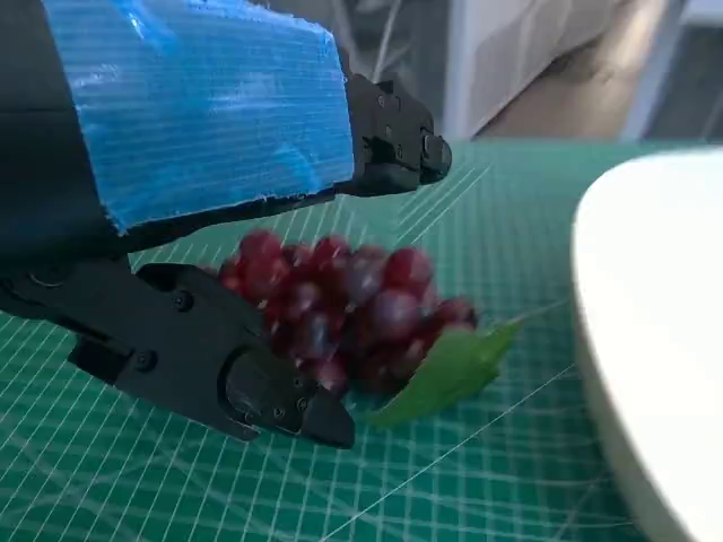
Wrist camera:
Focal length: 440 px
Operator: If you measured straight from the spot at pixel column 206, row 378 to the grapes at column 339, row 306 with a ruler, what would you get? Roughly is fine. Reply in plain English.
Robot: I'd say 9 centimeters.
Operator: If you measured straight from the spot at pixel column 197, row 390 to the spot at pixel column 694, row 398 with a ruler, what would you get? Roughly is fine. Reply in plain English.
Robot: I'd say 19 centimeters.
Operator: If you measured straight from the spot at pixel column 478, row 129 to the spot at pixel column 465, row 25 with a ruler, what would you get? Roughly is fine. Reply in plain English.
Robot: I'd say 55 centimeters.
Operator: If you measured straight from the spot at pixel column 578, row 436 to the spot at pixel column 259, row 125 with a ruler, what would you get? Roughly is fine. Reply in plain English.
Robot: I'd say 17 centimeters.
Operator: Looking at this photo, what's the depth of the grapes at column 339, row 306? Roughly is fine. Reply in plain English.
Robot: 17 centimeters from the camera.
